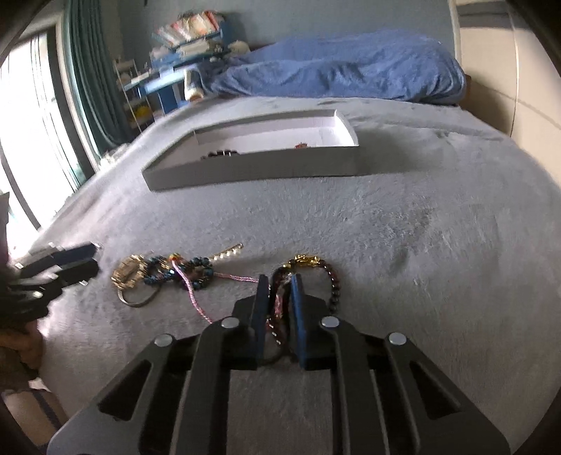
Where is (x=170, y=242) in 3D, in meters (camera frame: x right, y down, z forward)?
(-0.104, 0.012, 0.193)

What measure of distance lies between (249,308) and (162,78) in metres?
1.853

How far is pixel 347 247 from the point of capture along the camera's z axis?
15.9 cm

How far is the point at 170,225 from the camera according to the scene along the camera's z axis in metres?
0.214

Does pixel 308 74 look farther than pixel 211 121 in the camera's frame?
Yes

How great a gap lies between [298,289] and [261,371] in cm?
5.1

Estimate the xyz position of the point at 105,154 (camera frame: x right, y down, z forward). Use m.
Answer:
(-1.563, -0.685, 1.407)

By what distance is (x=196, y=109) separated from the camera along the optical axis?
0.764 m

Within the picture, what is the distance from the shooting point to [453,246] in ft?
0.453

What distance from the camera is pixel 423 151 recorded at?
27.1 cm

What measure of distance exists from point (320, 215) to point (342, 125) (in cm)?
20.3

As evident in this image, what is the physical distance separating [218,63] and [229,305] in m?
1.385

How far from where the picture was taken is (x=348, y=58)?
0.753m

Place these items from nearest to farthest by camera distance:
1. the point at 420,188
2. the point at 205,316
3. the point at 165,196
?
the point at 205,316 < the point at 420,188 < the point at 165,196

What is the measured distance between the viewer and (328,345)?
0.068 m

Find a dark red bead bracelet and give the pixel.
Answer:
(335, 285)

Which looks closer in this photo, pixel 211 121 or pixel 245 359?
pixel 245 359

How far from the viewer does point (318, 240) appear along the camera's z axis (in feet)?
0.555
